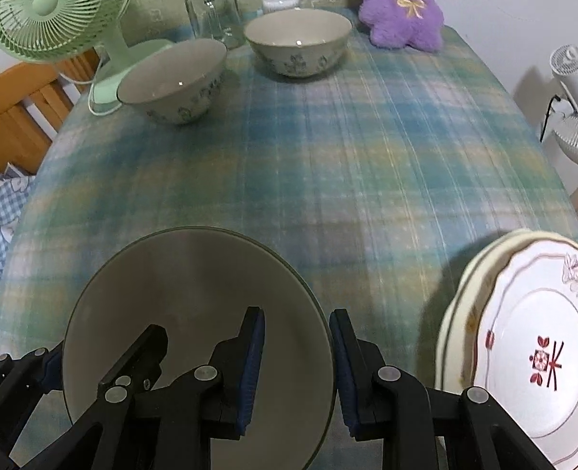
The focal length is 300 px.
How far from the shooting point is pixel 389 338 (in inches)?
7.53

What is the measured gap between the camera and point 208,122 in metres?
0.309

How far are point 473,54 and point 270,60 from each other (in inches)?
14.29

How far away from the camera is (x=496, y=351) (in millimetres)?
137

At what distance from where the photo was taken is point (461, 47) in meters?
0.373

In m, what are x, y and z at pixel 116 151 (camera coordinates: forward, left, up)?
(0.308, 0.211, 0.102)

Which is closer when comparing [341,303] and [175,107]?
[341,303]

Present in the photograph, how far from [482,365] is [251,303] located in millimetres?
133

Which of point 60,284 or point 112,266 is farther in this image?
point 60,284

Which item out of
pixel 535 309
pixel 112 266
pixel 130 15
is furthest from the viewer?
pixel 130 15

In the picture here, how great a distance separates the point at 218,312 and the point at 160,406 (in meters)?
0.077

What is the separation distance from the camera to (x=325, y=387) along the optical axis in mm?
95

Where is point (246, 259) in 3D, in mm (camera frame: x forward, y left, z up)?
(123, 18, -10)

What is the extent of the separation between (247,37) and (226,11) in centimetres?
12.0

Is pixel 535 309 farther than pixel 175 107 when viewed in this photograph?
No

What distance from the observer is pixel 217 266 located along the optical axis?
0.132m

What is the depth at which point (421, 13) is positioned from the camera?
0.309m

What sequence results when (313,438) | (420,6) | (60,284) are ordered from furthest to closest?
(420,6), (60,284), (313,438)

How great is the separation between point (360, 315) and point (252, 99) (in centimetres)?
26.5

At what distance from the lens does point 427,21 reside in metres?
0.317

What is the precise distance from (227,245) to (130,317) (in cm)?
6.7

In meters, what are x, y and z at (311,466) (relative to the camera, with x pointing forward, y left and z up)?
(0.155, -0.014, -0.156)

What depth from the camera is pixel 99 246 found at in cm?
24.9
